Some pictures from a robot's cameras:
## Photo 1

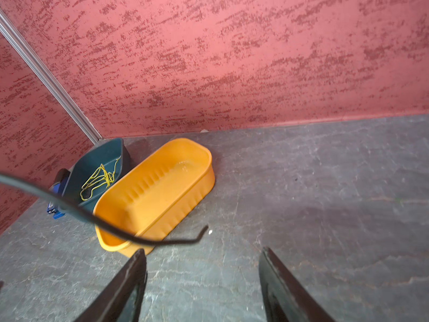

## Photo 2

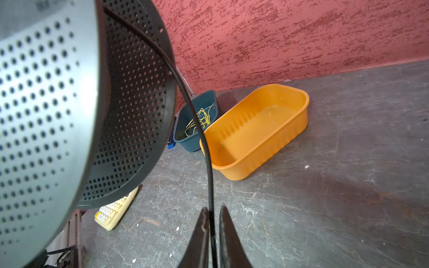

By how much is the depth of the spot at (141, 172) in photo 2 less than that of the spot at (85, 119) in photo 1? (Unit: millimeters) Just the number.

627

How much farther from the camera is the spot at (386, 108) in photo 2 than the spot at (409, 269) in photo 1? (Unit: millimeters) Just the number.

49

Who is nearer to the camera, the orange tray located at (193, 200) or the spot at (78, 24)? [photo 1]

orange tray located at (193, 200)

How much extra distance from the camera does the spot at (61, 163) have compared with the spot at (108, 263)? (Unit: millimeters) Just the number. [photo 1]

365

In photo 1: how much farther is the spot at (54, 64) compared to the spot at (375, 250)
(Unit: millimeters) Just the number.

353

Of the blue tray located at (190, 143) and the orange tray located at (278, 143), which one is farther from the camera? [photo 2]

blue tray

